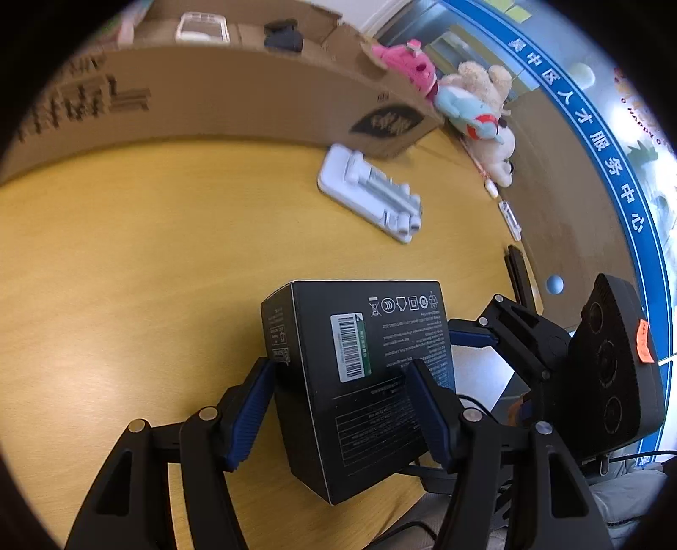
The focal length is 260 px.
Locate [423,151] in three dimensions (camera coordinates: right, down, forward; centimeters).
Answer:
(12.8, -21.0, 34.1)

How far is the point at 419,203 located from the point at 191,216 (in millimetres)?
193

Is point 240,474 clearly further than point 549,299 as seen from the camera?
No

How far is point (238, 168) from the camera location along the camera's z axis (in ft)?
0.50

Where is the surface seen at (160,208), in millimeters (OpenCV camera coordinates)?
(-100, -45, 116)

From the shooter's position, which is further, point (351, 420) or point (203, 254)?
point (203, 254)

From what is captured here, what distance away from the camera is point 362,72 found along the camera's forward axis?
10.37 inches

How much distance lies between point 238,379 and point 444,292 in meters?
0.20

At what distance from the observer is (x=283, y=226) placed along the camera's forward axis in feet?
0.52

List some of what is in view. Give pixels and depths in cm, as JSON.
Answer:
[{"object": "white folding stand", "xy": [372, 195], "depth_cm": 20.2}, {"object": "long open cardboard carton", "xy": [212, 106], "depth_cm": 11.2}, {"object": "yellow table", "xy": [148, 262], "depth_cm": 10.6}, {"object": "black flat product box", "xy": [360, 381], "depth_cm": 10.3}]

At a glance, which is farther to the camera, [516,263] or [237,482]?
[516,263]

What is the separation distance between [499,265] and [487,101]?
16.24 inches

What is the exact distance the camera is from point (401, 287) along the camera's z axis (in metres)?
0.13

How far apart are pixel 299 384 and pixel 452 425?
57 mm

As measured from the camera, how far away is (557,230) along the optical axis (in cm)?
47.3

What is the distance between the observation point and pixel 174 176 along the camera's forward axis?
0.12 m

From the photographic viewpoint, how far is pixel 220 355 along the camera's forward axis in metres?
0.12

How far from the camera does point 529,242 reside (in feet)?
1.77
